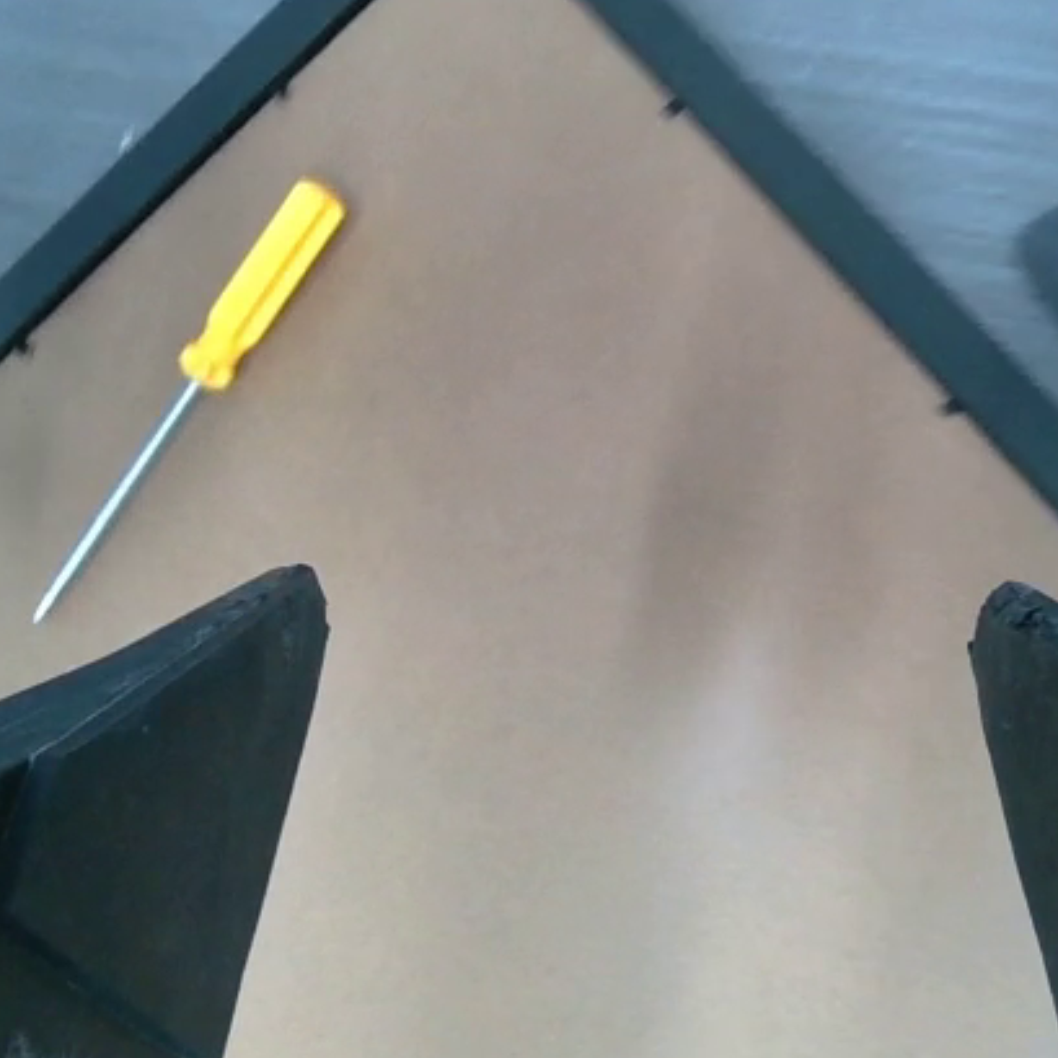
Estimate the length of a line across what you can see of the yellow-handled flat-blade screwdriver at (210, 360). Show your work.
Real size ≈ 16.5 cm
Endpoints: (32, 620), (328, 189)
Size in the image = √((328 − 32)² + (620 − 189)²) = 523 px
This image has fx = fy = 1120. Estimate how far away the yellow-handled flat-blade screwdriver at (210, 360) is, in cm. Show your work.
Depth = focal length × real size / size in the image = 1120 × 16.5 / 523 = 35.3 cm
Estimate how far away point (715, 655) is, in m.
0.318
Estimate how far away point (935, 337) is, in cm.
31.4
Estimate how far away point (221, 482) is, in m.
0.345
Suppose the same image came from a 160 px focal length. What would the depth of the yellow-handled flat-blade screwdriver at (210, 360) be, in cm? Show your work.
Depth = focal length × real size / size in the image = 160 × 16.5 / 523 = 5.0 cm
